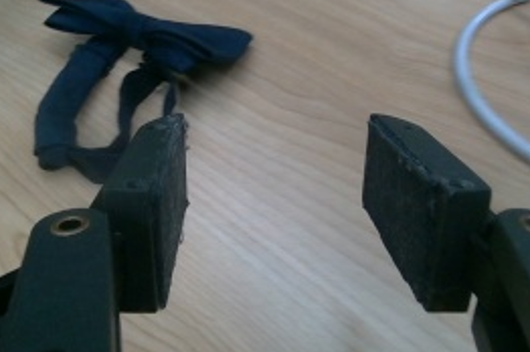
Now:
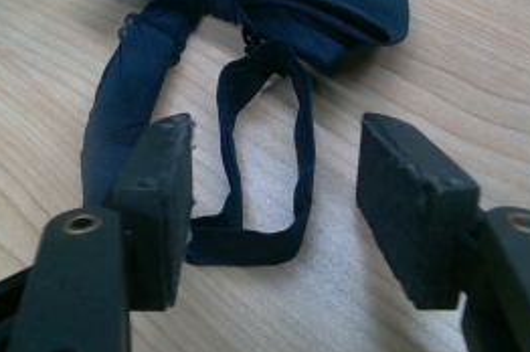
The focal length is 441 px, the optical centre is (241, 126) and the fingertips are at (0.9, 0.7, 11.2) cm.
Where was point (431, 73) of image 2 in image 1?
[257, 81]
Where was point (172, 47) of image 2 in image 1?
[104, 65]
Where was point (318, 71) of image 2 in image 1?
[188, 79]
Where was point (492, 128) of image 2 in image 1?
[284, 111]
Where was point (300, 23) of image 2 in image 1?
[173, 48]
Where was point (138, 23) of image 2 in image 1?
[82, 49]
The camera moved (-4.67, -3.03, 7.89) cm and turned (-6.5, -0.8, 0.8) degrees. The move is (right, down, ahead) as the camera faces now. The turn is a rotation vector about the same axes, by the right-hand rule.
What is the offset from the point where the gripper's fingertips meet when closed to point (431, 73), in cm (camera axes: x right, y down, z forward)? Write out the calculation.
In image 1: (257, 81)
Lens distortion: small
Corrected for the turn = (257, 81) rotated by (6.5, 0.8, -0.8) degrees = (263, 29)
Shift in x = 263 - 431 = -168 px
Pixels from centre = 263 - 241 = 22 px
Depth = (focal length * move right - pixels from centre * move ahead) / shift = (441 * (-4.67) - 22 * 7.89) / (-168) = (-2059.47 - 173.58) / (-168) = -2233.05 / (-168) = 13.3 cm
Right of the camera = (x - centre x) * depth / focal length = (431 - 241) * 13.3 / 441 = 5.7 cm
Down from the camera = (y - centre y) * depth / focal length = (73 - 126) * 13.3 / 441 = -1.6 cm
Offset = (right, down, depth) - fingertips = (5.7, -1.6, 13.3) - (0.9, 0.7, 11.2) = (4.8, -2.3, 2.1) cm
Between the fingers? no
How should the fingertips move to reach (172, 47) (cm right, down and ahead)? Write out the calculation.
In image 1: (104, 65)
Lens distortion: small
Corrected for the turn = (104, 65) rotated by (6.5, 0.8, -0.8) degrees = (107, 15)
Shift in x = 107 - 172 = -65 px
Pixels from centre = 107 - 241 = -134 px
Depth = (focal length * move right - pixels from centre * move ahead) / shift = (441 * (-4.67) - (-134) * 7.89) / (-65) = (-2059.47 - (-1057.26)) / (-65) = -1002.21 / (-65) = 15.4 cm
Right of the camera = (x - centre x) * depth / focal length = (172 - 241) * 15.4 / 441 = -2.4 cm
Down from the camera = (y - centre y) * depth / focal length = (47 - 126) * 15.4 / 441 = -2.8 cm
Offset = (right, down, depth) - fingertips = (-2.4, -2.8, 15.4) - (0.9, 0.7, 11.2) = (-3.3, -3.5, 4.2) cm
Between the fingers? no
